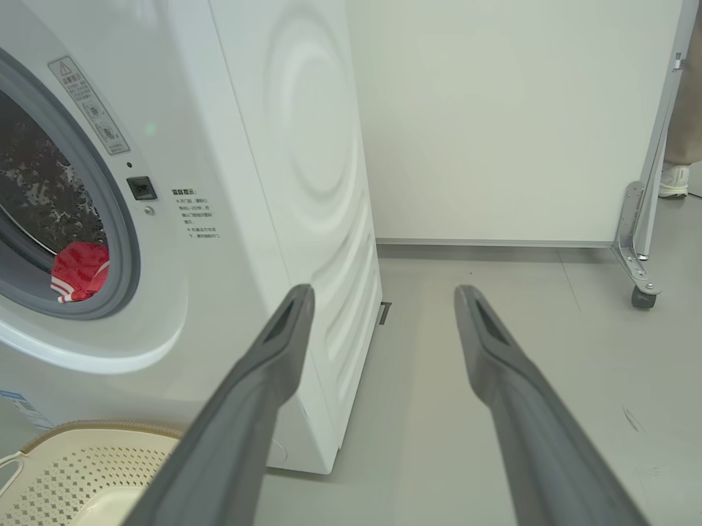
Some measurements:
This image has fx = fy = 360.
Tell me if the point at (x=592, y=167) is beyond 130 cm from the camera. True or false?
False
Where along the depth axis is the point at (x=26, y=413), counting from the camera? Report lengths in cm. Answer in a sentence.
The point at (x=26, y=413) is at a depth of 66.2 cm.
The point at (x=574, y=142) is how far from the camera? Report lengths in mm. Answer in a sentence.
Relative to the camera, the point at (x=574, y=142) sits at a depth of 805 mm.
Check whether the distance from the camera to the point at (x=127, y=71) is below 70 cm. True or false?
True
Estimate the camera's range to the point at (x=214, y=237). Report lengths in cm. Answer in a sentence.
The point at (x=214, y=237) sits 33.3 cm from the camera.
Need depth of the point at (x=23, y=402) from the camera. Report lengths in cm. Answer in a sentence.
The distance between the lens and the point at (x=23, y=402) is 63.5 cm.
